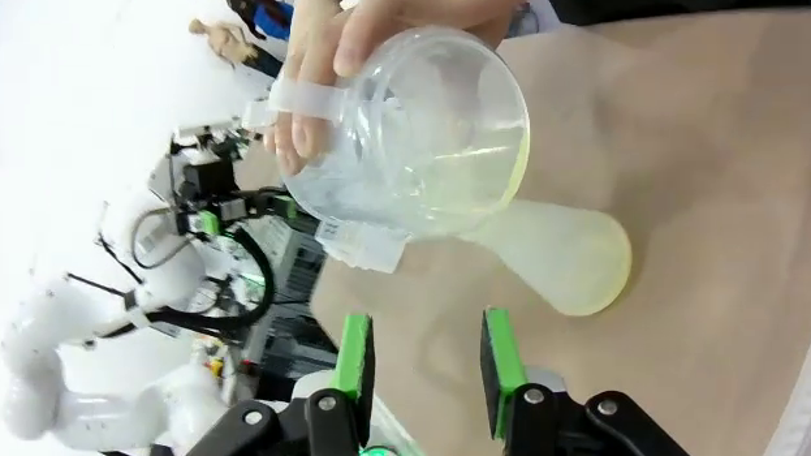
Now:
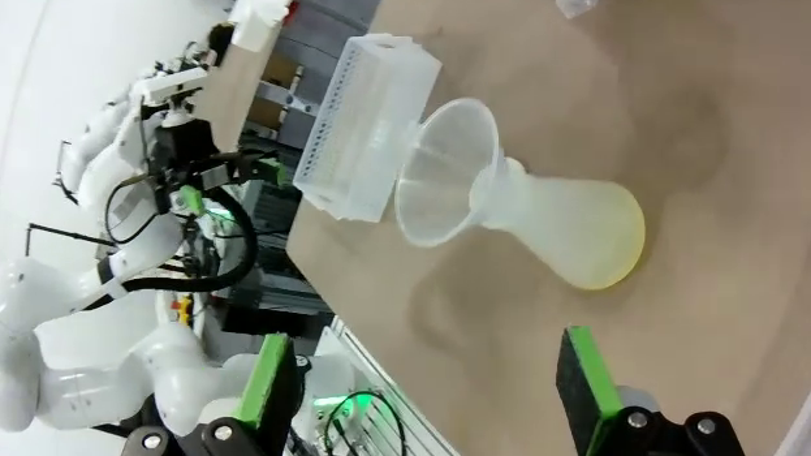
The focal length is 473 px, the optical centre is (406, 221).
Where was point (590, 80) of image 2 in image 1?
[583, 125]
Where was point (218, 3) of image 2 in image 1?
[260, 81]
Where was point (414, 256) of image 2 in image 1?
[424, 302]
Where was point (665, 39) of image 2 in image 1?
[650, 80]
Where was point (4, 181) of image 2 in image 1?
[44, 234]
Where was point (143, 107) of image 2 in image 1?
[173, 145]
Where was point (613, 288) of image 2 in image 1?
[604, 316]
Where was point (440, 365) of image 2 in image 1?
[443, 404]
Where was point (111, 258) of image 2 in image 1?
[136, 289]
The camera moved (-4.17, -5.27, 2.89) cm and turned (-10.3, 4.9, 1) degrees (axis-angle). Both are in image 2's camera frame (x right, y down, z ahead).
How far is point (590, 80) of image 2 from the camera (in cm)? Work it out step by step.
Same point in image 1: (583, 125)
Lens distortion: too large to triangulate
Depth by eye ≈ 48.0 cm
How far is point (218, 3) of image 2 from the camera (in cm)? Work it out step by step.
Same point in image 1: (260, 81)
Lens distortion: too large to triangulate
Depth by eye ≈ 385.0 cm
